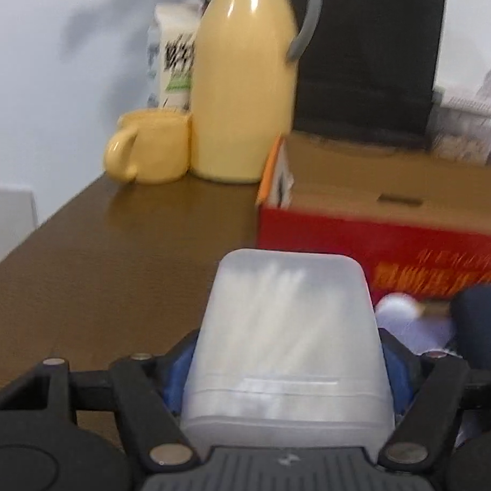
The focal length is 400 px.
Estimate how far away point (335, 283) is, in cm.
13.9
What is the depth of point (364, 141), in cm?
63.1
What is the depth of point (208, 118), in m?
0.485
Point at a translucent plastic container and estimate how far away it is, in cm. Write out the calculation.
Location: (287, 336)
Opposite edges: (195, 350), (383, 357)
Size in pixels = √((383 - 195)² + (357 - 350)²) = 188 px
Real size ≈ 5.5 cm
Distance = focal length · real size / size in pixels = 400 · 5.5 / 188 = 11.7 cm
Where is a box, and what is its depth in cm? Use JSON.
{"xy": [433, 250], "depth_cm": 28.3}
